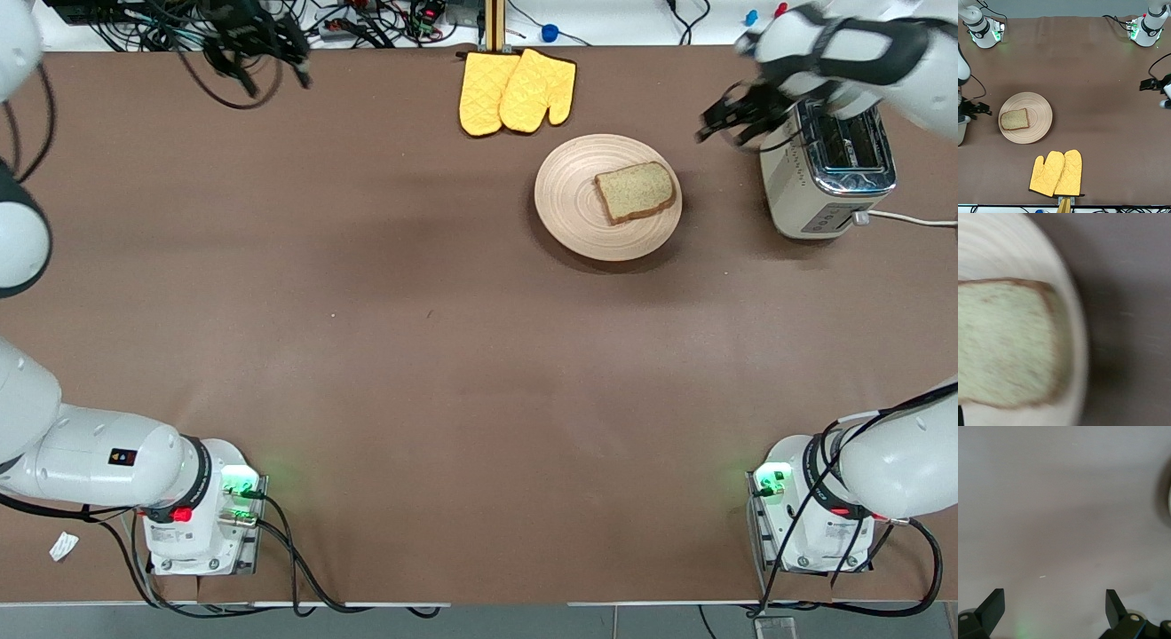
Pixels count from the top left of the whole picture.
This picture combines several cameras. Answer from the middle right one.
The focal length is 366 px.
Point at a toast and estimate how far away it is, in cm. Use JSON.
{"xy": [993, 344], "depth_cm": 32.2}
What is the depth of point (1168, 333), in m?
0.30
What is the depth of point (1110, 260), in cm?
31.7
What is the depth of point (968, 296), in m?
0.33
